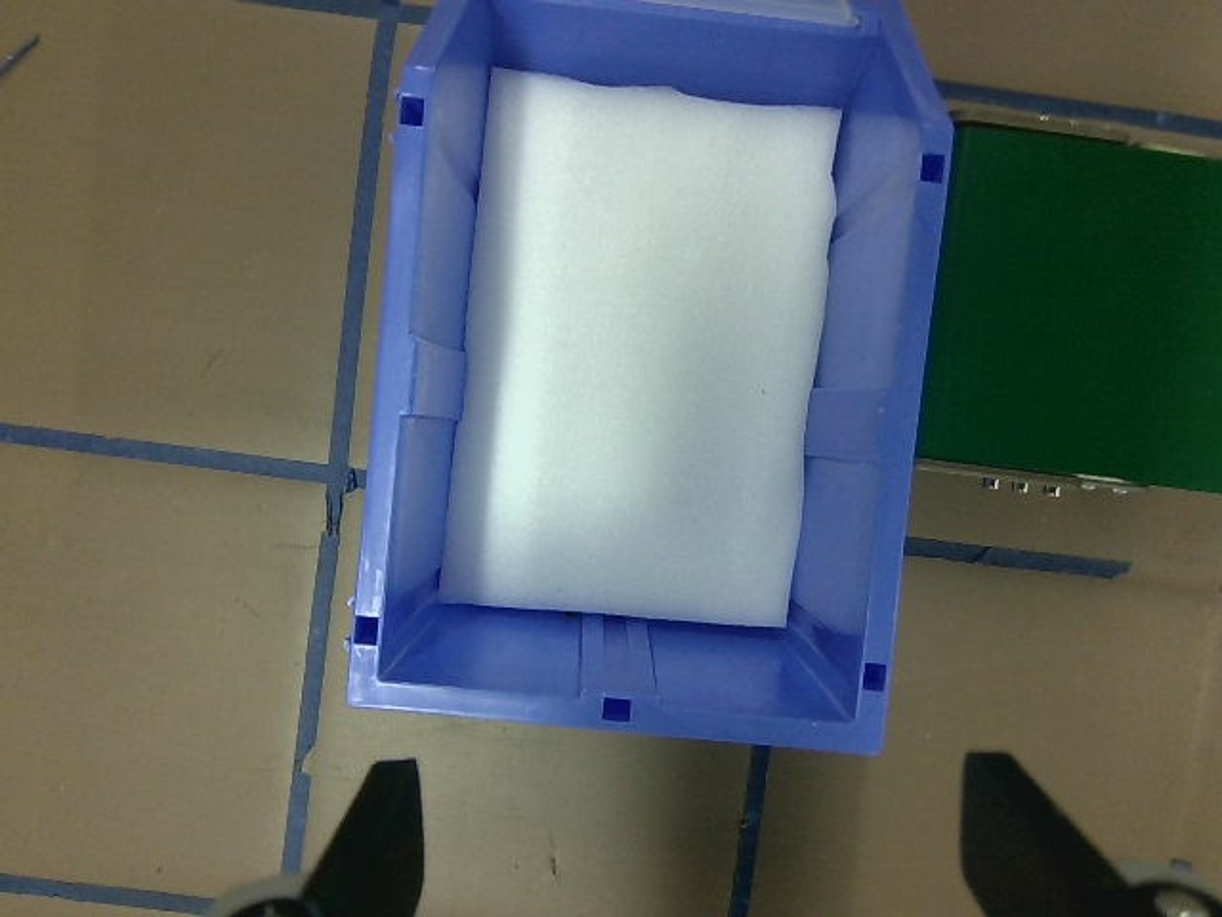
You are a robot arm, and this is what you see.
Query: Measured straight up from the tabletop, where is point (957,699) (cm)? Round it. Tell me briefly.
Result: Relative to the tabletop, the height of point (957,699) is 0 cm.
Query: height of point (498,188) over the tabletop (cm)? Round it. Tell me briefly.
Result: Measured up from the tabletop, point (498,188) is at 4 cm.
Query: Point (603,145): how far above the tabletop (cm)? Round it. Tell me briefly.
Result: Point (603,145) is 3 cm above the tabletop.
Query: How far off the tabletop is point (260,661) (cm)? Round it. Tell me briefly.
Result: Measured up from the tabletop, point (260,661) is at 0 cm.
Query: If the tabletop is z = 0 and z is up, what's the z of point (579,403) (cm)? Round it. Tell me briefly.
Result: Measured up from the tabletop, point (579,403) is at 4 cm.
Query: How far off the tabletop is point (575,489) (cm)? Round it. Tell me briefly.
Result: Measured up from the tabletop, point (575,489) is at 4 cm.
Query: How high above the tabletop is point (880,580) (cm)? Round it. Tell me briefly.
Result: Measured up from the tabletop, point (880,580) is at 14 cm.
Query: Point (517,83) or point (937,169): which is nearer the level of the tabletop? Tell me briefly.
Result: The one that's lower is point (517,83).
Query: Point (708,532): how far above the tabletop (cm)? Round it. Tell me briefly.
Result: Relative to the tabletop, the height of point (708,532) is 4 cm.
